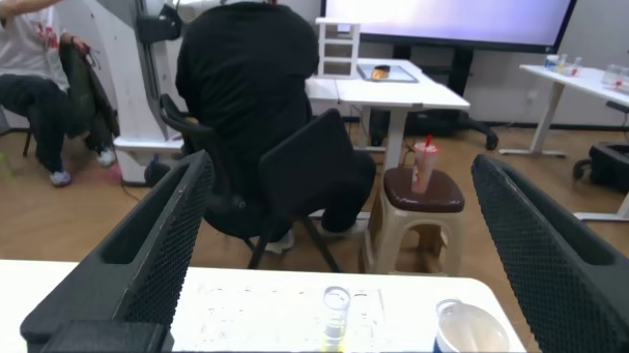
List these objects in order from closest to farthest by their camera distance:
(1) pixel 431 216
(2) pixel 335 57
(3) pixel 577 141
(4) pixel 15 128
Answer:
(1) pixel 431 216 < (2) pixel 335 57 < (4) pixel 15 128 < (3) pixel 577 141

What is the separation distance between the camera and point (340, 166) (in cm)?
105.3

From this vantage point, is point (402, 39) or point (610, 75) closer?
point (610, 75)

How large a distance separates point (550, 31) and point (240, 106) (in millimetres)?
2748

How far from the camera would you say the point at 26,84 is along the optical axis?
73.75 inches

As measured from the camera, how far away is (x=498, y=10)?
2528 millimetres

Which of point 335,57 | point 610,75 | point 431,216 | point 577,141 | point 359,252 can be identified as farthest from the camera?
point 577,141

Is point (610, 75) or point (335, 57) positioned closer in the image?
point (335, 57)

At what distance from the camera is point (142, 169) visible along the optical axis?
2.068 m

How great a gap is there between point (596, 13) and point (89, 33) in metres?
4.159

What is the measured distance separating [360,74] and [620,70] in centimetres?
151.5

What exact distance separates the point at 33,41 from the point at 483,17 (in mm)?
3055

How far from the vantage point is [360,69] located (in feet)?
6.582

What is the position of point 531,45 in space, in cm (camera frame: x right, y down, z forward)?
(171.5, -104.2, 262.6)

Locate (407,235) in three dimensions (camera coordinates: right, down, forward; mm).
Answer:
(483, 306, 1734)

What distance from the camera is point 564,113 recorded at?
10.698 feet

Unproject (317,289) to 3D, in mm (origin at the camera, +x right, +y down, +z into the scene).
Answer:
(5, 173, 515)

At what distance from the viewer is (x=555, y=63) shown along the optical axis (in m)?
2.329

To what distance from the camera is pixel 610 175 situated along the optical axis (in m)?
2.224

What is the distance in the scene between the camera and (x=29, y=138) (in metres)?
2.577

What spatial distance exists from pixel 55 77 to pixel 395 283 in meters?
2.583

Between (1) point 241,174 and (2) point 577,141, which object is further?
(2) point 577,141

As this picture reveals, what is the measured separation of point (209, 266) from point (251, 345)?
122.0cm
